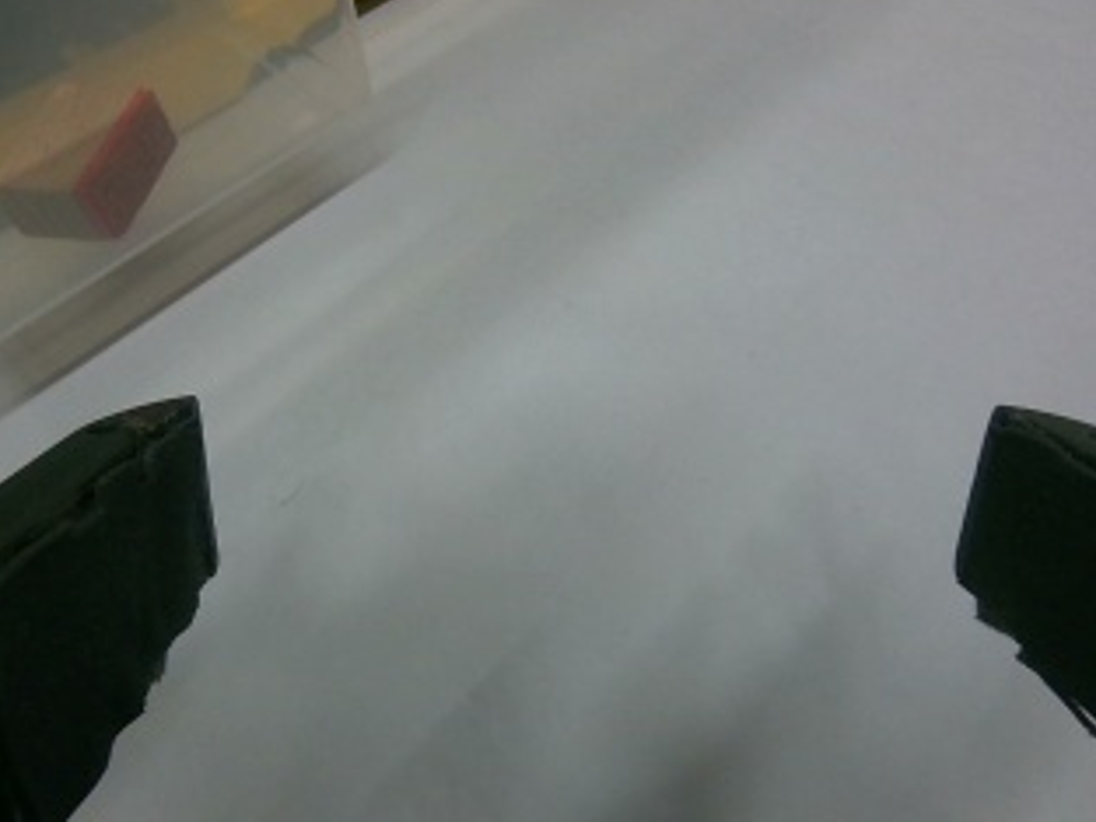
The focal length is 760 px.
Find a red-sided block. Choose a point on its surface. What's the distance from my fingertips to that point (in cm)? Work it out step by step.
Where the fingertips would meet: pixel (579, 453), depth ≈ 11.4 cm
Red-sided block: pixel (85, 166), depth ≈ 15.0 cm
Forward = object depth − fingertip depth = 15.0 − 11.4 = 3.6 cm
Right of the fingertips ≈ -9.5 cm
Down from the fingertips ≈ -5.5 cm
Total distance = √(forward² + right² + down²) = √(3.6² + (-9.5)² + (-5.5)²) = 11.6 cm
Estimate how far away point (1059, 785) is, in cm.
12.1
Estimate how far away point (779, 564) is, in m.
0.14
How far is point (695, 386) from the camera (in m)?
0.17
